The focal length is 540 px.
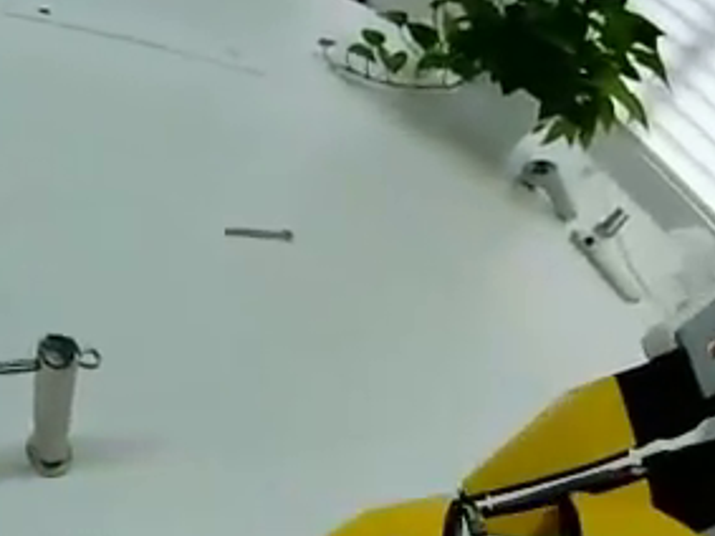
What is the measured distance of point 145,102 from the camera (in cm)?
37.3

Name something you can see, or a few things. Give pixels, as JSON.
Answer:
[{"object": "held cotter pin", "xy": [574, 481]}]

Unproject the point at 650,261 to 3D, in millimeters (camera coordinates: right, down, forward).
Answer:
(666, -15, 1094)

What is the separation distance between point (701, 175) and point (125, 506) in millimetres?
2441

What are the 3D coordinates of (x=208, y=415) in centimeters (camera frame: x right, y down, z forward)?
(-6.9, 6.4, 22.6)

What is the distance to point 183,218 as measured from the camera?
1.023 ft

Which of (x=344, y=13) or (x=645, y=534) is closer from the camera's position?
(x=645, y=534)

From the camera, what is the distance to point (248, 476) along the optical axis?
21.4 centimetres

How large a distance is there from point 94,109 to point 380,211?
0.257 metres

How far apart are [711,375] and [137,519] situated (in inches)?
7.73

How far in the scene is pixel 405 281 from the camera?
1.339 ft

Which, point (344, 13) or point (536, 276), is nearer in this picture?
point (536, 276)

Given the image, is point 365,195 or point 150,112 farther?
point 365,195

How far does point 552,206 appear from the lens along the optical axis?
88.0cm

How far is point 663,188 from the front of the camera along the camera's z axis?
6.692ft

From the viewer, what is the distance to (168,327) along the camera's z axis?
0.248 meters

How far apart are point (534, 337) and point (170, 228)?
0.326 metres

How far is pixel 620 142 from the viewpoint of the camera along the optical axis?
216.3cm
